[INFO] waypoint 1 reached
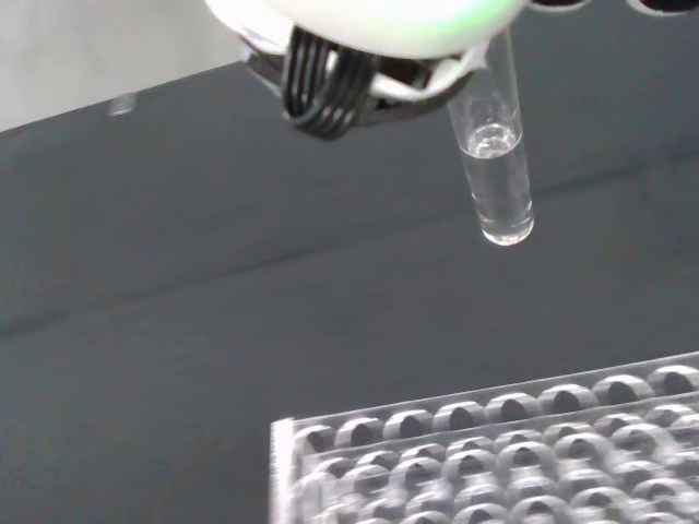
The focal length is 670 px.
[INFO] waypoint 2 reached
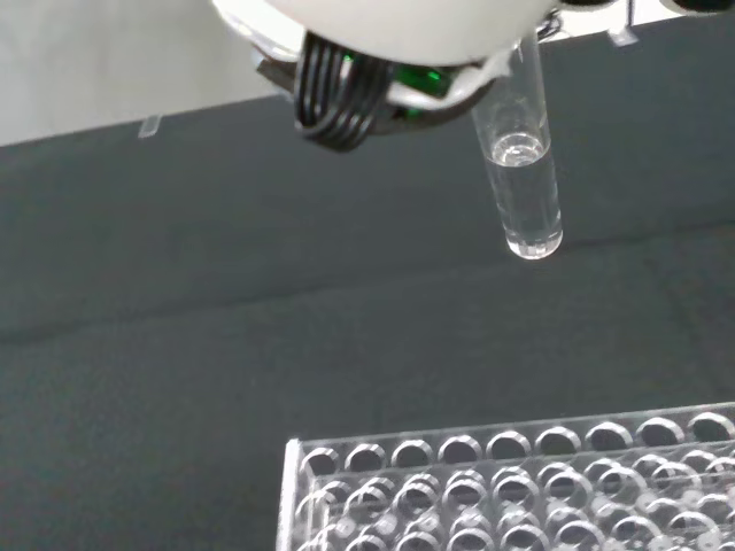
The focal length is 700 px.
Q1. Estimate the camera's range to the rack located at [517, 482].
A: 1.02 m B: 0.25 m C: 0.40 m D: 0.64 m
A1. C

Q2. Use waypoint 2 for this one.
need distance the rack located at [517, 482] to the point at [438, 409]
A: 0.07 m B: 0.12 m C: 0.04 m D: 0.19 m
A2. A

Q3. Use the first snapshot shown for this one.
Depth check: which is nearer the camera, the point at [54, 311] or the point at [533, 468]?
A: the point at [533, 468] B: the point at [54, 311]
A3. A

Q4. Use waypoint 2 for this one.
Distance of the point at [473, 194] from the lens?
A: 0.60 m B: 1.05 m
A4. A

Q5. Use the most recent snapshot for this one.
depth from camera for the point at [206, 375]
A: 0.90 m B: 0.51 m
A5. B

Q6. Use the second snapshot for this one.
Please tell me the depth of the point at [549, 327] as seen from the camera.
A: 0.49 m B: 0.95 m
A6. A

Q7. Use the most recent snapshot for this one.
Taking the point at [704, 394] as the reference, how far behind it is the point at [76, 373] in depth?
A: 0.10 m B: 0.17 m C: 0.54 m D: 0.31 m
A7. A

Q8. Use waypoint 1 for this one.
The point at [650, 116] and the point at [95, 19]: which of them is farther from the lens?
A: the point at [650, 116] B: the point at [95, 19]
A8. B

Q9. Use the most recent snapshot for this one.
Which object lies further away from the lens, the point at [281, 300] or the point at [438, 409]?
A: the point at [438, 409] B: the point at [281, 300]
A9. B

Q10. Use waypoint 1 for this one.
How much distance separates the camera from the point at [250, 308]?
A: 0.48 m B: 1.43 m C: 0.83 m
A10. A

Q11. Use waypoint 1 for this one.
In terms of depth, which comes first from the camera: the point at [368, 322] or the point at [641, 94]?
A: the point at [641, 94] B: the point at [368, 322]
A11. B

